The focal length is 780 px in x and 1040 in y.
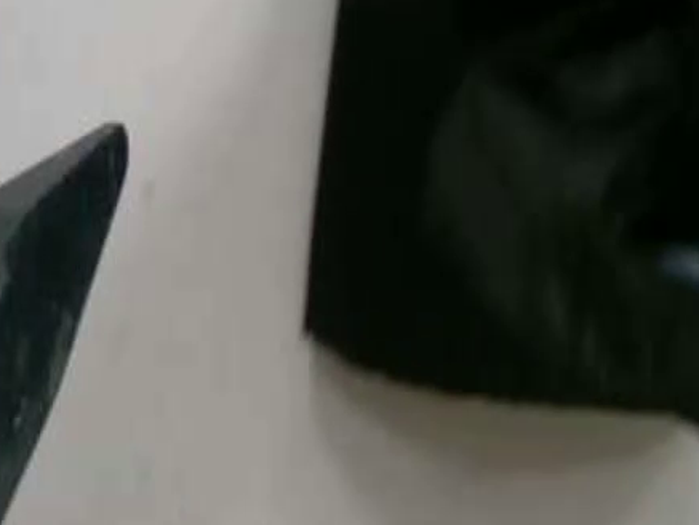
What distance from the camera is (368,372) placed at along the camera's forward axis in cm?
47.7

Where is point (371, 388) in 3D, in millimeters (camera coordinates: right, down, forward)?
(15, 60, 515)

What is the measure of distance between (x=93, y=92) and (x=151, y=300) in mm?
98

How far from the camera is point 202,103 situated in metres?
0.452

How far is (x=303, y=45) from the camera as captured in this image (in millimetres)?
452

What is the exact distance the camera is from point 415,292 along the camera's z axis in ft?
1.499

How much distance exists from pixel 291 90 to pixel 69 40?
0.409 ft

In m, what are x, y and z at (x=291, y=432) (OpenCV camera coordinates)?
(-0.036, 0.080, 0.512)

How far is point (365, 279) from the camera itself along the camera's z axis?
46.1 cm

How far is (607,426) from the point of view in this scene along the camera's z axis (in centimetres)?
55.0

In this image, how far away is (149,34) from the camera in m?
0.437

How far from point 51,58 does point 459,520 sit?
0.344 metres

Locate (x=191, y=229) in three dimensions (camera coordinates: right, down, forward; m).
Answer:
(-0.093, -0.015, 0.469)

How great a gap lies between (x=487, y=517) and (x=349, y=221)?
202mm

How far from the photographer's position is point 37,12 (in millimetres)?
425

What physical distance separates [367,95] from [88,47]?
156 millimetres

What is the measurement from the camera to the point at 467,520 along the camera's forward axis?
550 millimetres

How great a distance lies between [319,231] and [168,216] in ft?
0.290
